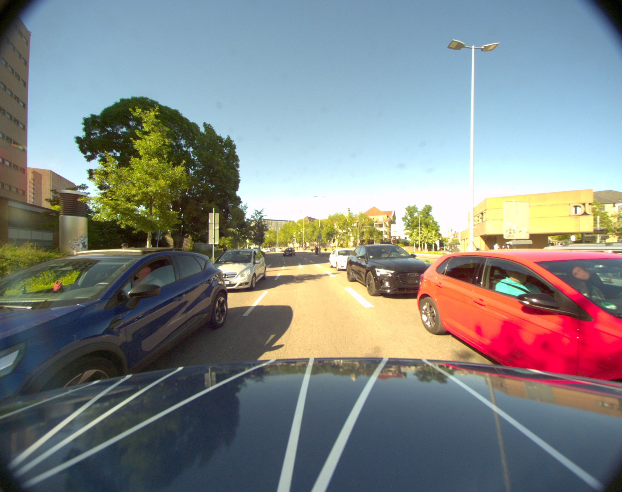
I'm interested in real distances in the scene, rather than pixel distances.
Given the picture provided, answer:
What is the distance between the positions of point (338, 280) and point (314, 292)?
2805 mm

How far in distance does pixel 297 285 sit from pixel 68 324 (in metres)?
8.16

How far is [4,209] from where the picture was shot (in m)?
15.2

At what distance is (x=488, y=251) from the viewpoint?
30772 mm

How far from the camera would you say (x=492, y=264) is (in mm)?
2906

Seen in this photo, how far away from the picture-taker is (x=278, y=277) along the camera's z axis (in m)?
12.5

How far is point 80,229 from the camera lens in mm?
10960

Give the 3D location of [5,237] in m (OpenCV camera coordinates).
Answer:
(-21.52, -0.76, 15.33)

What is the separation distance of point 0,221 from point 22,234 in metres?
2.66

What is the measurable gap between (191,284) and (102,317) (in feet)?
5.18

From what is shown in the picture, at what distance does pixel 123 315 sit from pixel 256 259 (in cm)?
769

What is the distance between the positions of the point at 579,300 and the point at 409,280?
3419 mm

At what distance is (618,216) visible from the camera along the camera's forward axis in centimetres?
7268

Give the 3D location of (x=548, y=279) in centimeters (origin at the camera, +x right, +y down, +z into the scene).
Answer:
(232, 31, 214)

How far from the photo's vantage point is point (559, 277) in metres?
2.16

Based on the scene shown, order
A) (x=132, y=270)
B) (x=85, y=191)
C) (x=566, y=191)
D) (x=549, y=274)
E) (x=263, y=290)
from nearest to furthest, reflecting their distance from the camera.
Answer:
(x=549, y=274), (x=132, y=270), (x=263, y=290), (x=85, y=191), (x=566, y=191)

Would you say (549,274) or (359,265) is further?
(359,265)

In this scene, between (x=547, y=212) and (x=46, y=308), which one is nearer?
(x=46, y=308)

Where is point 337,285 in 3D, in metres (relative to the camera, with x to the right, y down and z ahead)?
(1.11, 1.62, 9.59)

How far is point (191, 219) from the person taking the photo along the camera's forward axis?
24.2m

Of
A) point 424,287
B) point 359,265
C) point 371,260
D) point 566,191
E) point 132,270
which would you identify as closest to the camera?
point 132,270

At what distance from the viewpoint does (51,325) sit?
6.15 feet
